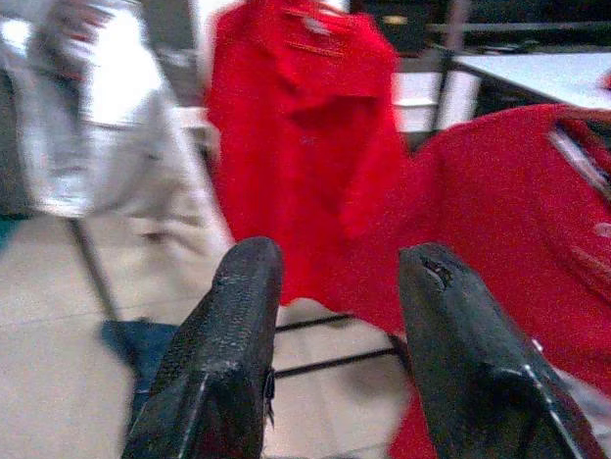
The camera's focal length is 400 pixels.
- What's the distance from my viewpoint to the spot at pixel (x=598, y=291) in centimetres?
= 29.6
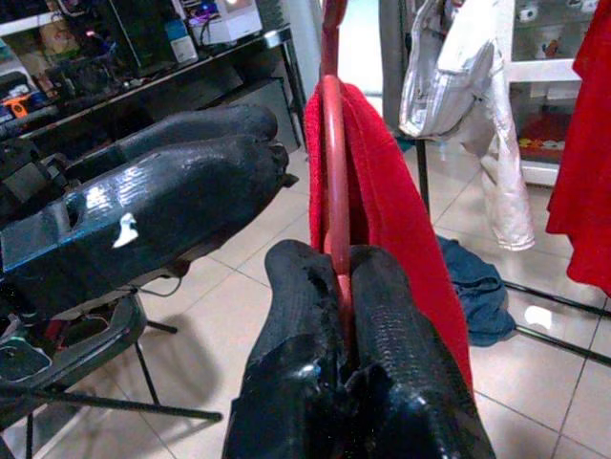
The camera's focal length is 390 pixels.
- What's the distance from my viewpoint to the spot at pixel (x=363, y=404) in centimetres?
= 6.0
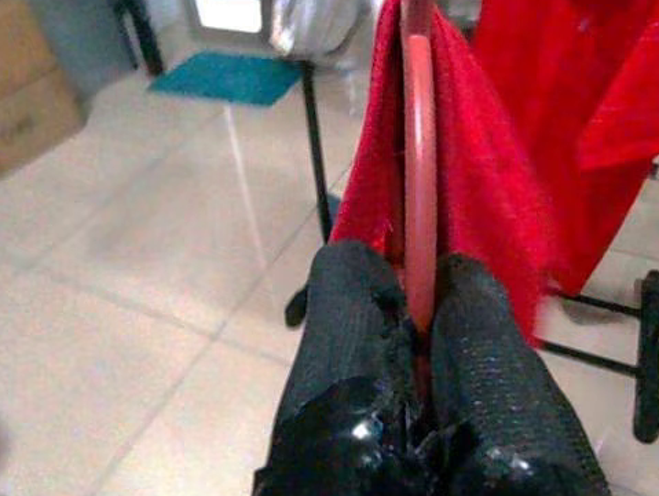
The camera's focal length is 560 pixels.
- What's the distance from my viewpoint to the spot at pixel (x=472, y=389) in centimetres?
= 6.3
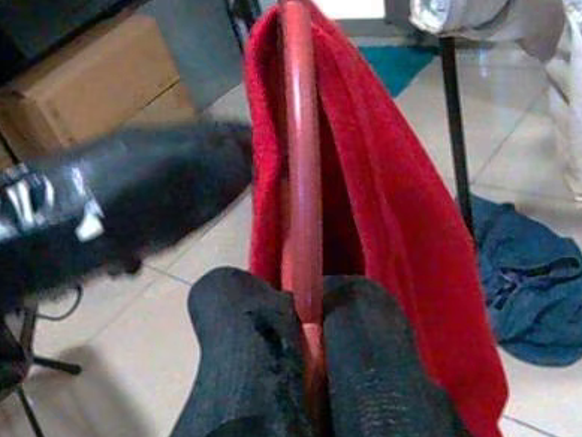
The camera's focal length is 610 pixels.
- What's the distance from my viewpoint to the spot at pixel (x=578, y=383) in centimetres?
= 97.2
